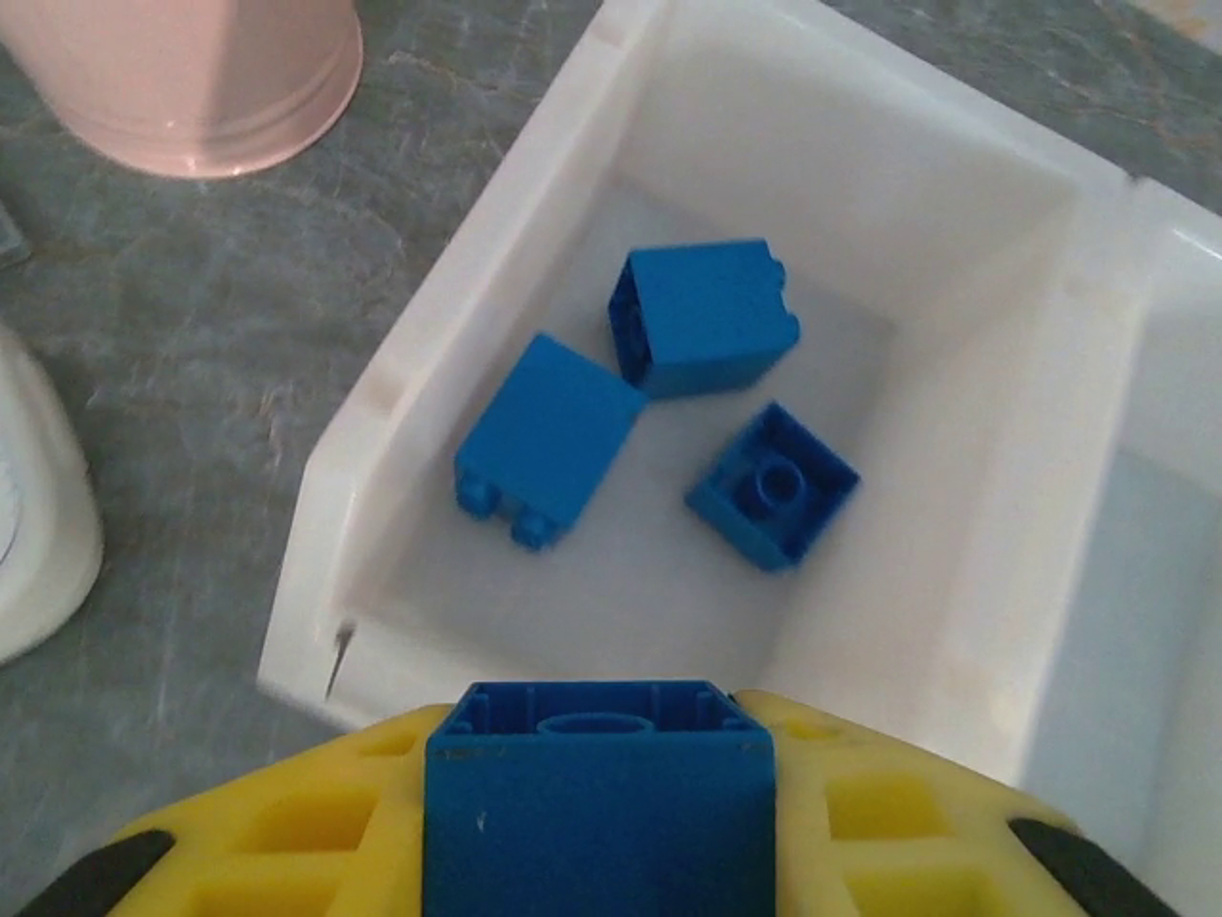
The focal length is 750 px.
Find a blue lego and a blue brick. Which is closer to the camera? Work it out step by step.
Blue lego: at (583, 797), depth: about 6.6 cm
Blue brick: at (701, 323), depth: about 18.9 cm
Depths: 6.6 < 18.9
Answer: blue lego
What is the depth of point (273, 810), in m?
0.07
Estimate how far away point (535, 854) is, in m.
0.07
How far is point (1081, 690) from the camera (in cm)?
21.7
